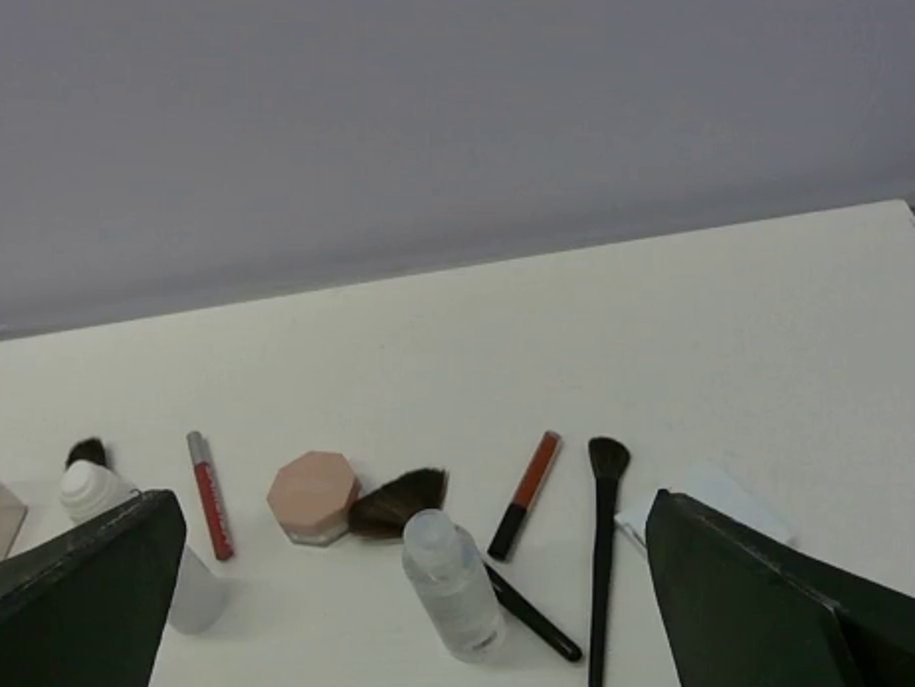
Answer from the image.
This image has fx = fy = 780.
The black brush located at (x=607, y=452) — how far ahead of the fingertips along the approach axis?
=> 23.7 centimetres
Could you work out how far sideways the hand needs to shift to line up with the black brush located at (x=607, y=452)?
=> right 13.2 centimetres
